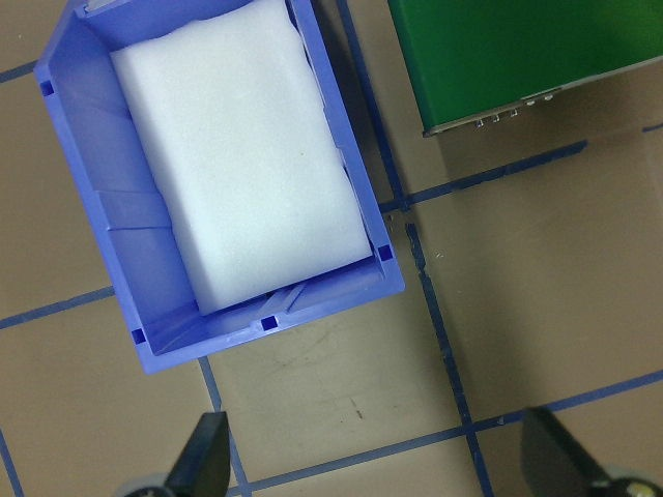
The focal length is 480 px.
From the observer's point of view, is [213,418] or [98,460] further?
[98,460]

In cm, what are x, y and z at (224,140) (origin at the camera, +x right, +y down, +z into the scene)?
(-10.1, -9.9, 43.6)

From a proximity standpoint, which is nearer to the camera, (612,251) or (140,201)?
(140,201)

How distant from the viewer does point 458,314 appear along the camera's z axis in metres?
0.469

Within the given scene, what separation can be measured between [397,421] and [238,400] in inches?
6.39

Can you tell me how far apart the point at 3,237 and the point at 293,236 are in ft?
1.012

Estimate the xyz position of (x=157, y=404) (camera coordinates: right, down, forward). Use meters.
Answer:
(-0.184, 0.161, 0.496)

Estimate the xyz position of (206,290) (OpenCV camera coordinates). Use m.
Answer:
(-0.119, 0.038, 0.443)

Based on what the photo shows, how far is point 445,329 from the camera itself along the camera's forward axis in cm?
47.1

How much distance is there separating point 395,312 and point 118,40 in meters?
0.358

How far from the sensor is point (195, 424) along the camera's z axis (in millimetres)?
496

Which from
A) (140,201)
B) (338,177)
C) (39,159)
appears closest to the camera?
(140,201)

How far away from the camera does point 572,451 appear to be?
0.115 metres

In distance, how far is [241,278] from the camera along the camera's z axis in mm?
441

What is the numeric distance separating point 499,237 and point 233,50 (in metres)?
0.302

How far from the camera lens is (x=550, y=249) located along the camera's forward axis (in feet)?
1.504

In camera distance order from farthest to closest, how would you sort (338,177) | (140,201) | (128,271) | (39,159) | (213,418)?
(39,159) → (338,177) → (140,201) → (128,271) → (213,418)

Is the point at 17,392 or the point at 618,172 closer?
the point at 618,172

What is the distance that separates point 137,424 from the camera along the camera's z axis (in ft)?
1.639

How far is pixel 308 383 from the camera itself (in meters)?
0.484

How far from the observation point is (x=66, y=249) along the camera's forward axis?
0.489 metres

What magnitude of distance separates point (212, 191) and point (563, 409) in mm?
397

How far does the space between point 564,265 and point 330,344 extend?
9.37 inches
